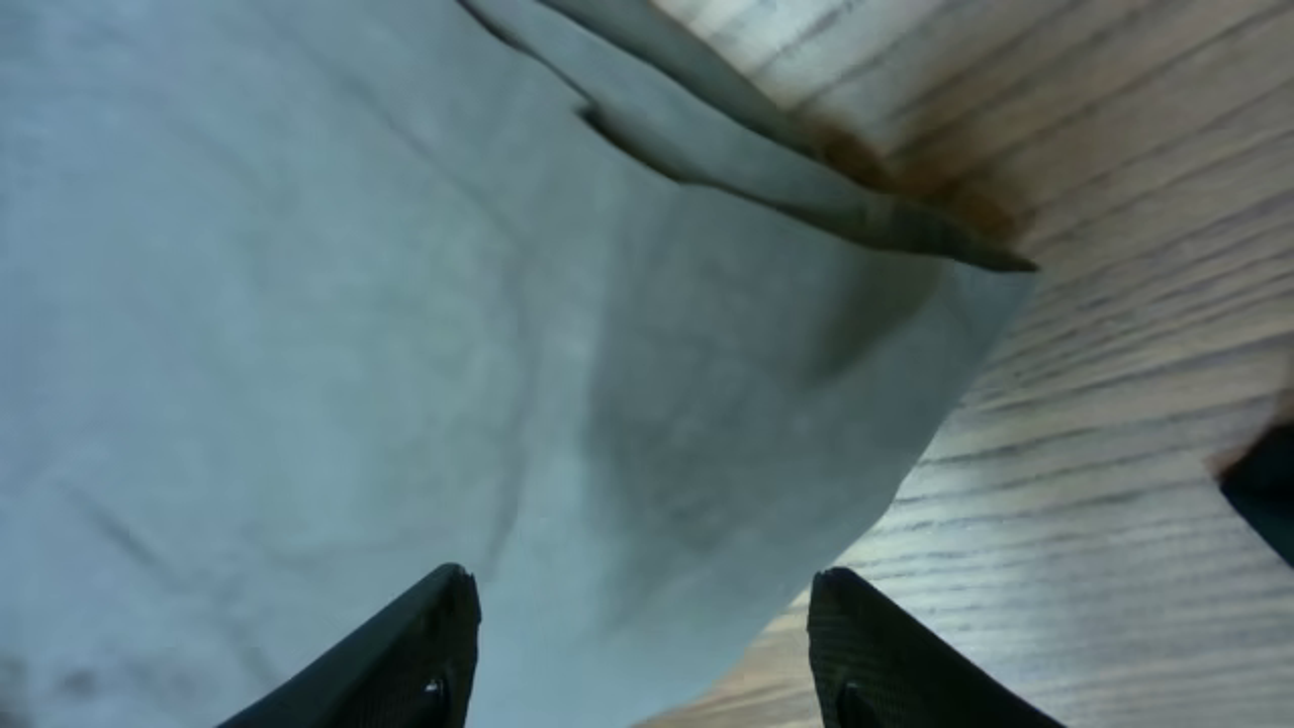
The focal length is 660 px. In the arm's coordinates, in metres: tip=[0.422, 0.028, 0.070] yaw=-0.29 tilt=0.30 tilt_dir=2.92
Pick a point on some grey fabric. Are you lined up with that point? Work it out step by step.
Grey fabric: pixel (401, 342)
Going straight down, the gripper lands at: (731, 383)
Error right in the image ≈ -0.086 m
Error up in the image ≈ 0.001 m
Image right, in the arm's axes = (cos(yaw), sin(yaw)) = (cos(-0.29), sin(-0.29)) = (0.958, -0.286)
Image up, in the arm's axes = (-sin(yaw), cos(yaw)) = (0.286, 0.958)
Move = error right × image right + error up × image up = -0.086 × (0.958, -0.286) + 0.001 × (0.286, 0.958) = (-0.082, 0.026) m
Target = tip + move = (0.422, 0.028) + (-0.082, 0.026) = (0.340, 0.054) m
Length of the move = √((-0.082)² + 0.026²) = 0.086 m
Lined up (within 0.02 m)? 0.086 ≥ 0.02, so no
